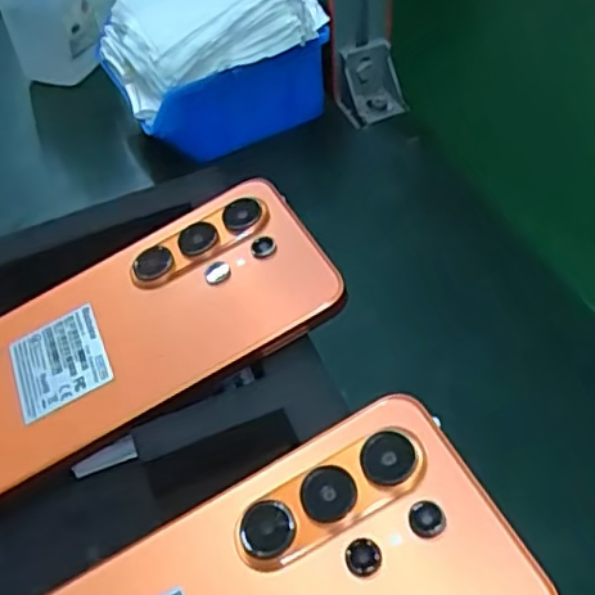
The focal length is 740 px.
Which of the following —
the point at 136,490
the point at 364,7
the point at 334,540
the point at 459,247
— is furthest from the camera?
the point at 364,7

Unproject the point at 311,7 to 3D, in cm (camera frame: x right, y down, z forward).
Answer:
(0.9, -18.7, 47.1)

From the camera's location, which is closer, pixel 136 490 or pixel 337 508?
pixel 337 508

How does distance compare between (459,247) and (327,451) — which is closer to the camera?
(327,451)

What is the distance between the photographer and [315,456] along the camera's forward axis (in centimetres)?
22.4

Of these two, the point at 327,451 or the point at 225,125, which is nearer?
the point at 327,451

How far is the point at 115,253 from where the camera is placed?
0.293 metres

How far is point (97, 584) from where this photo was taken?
219mm

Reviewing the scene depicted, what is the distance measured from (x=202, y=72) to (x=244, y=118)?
0.174ft

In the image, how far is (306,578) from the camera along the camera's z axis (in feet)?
0.669

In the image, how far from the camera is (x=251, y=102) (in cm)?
47.3

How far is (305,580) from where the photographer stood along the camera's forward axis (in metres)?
0.204

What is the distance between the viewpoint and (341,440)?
8.82 inches

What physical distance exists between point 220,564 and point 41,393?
0.313ft

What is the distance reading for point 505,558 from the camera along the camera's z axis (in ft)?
0.636

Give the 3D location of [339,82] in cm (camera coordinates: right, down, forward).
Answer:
(2.9, -14.7, 50.4)

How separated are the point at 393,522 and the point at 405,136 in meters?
0.331

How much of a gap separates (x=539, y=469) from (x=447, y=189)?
0.573 ft

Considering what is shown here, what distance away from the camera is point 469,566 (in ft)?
0.642

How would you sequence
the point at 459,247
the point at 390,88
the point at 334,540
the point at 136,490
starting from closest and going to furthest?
the point at 334,540, the point at 136,490, the point at 459,247, the point at 390,88

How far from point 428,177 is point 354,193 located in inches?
1.94

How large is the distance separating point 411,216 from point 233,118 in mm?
136

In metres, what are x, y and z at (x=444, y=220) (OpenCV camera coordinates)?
(0.085, -0.045, 0.436)
